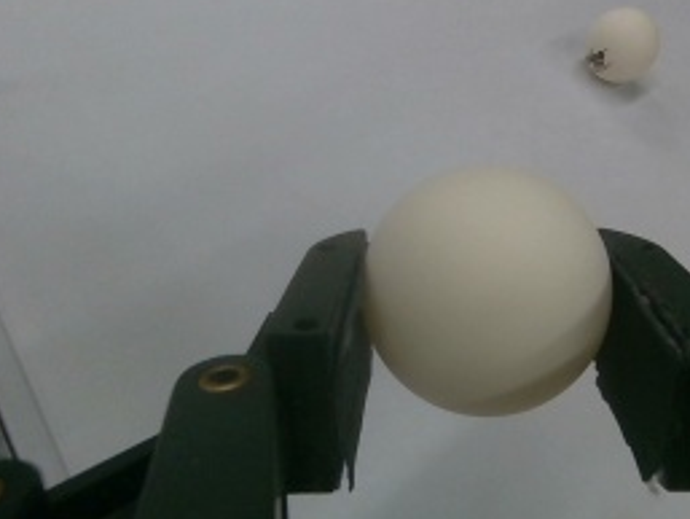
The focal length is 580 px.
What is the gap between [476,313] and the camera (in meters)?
0.069

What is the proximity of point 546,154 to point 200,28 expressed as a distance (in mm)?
179

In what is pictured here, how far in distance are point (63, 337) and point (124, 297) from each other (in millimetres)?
22

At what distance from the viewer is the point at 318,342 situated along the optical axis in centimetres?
6.6

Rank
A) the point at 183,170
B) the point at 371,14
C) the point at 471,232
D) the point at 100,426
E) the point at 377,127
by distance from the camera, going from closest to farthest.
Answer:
1. the point at 471,232
2. the point at 100,426
3. the point at 183,170
4. the point at 377,127
5. the point at 371,14

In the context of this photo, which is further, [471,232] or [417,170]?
[417,170]

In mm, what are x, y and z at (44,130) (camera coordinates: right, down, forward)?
(-116, -51, 242)

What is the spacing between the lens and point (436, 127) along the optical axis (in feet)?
0.895

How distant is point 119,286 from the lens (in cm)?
20.8

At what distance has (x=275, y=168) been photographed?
0.246 metres

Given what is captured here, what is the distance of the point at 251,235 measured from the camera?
0.742ft

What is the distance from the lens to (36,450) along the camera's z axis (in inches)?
7.00

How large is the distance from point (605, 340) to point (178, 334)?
0.155m

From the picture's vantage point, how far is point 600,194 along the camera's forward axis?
0.858ft

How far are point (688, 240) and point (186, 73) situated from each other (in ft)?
0.798

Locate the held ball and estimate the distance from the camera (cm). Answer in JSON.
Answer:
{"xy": [487, 286], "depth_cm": 6.8}

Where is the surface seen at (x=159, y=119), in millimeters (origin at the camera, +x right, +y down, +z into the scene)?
(-76, -59, 253)

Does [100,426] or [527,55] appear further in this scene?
[527,55]
